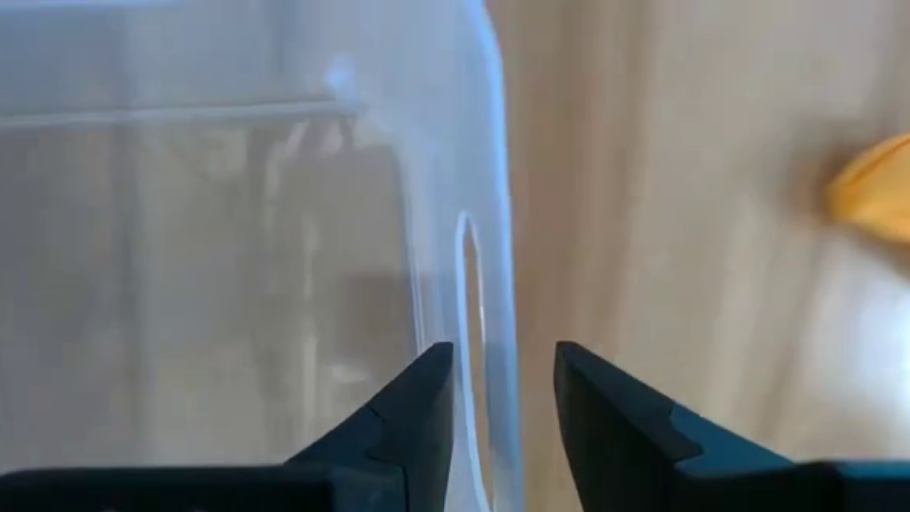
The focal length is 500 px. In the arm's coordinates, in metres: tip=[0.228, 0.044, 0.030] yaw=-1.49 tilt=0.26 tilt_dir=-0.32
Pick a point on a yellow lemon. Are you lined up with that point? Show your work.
Yellow lemon: pixel (889, 189)
Going straight down, the gripper lands at: (477, 318)
Offset right in the picture ~ 0.134 m
Offset up in the picture ~ 0.040 m
Picture right, in the arm's axes = (cos(yaw), sin(yaw)) = (cos(-1.49), sin(-1.49)) = (0.081, -0.997)
Picture up, in the arm's axes = (-sin(yaw), cos(yaw)) = (0.997, 0.081)
Move = offset right * picture right + offset up * picture up = 0.134 * (0.081, -0.997) + 0.040 * (0.997, 0.081) = (0.051, -0.130) m
New position = tip + move = (0.228, 0.044) + (0.051, -0.130) = (0.279, -0.086) m
Distance to move = sqrt(0.051**2 + (-0.130)**2) = 0.140 m
Lined up (within 0.02 m)? 0.140 >= 0.02, so no
